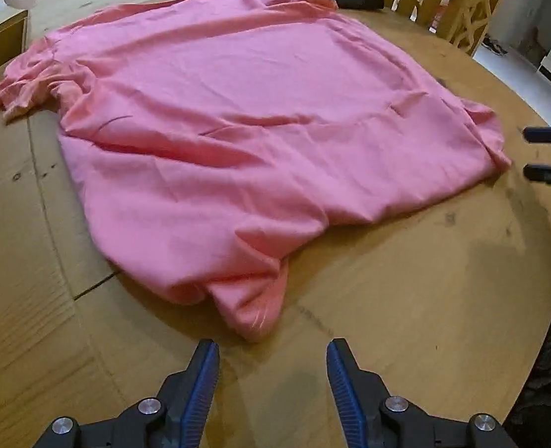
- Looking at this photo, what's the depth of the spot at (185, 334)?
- It's 12 cm away.
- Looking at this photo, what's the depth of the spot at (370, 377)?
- It's 8 cm away.
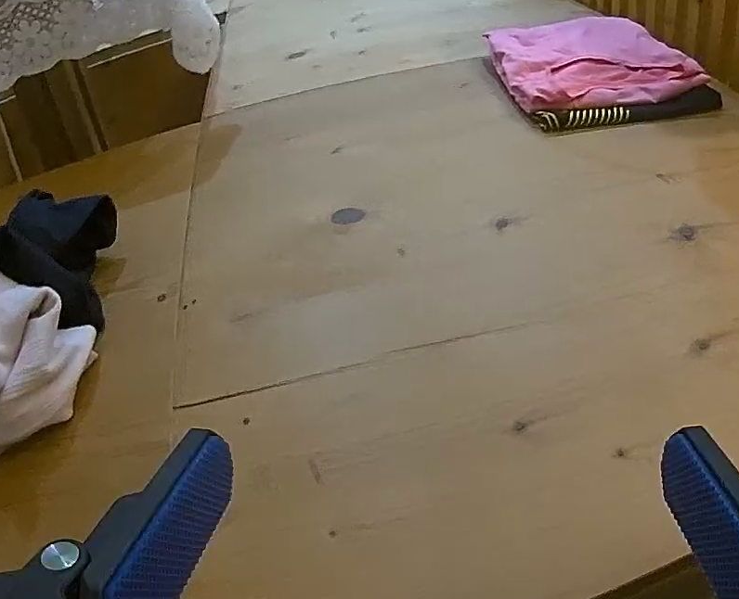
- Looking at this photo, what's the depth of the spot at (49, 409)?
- It's 36 cm away.
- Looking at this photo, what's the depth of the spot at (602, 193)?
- It's 48 cm away.
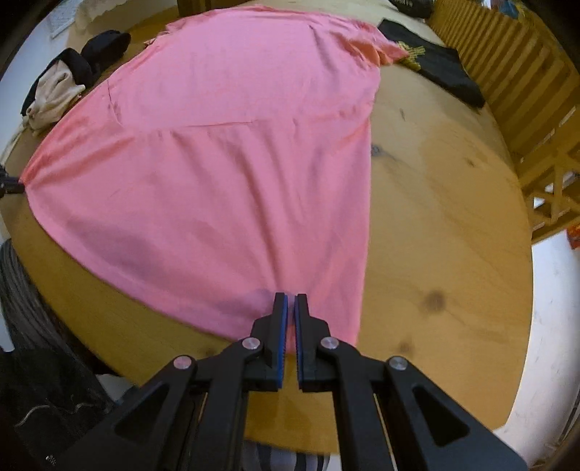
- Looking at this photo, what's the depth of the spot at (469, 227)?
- It's 16 cm away.
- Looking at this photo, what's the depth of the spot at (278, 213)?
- It's 14 cm away.
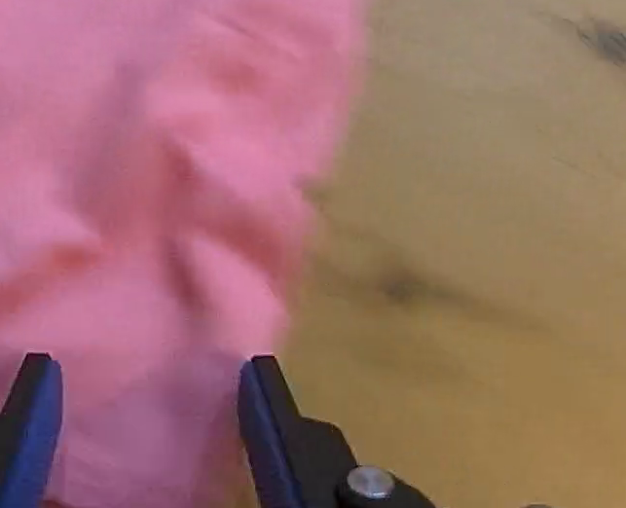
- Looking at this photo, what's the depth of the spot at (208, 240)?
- It's 14 cm away.
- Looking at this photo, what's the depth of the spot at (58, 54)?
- It's 16 cm away.
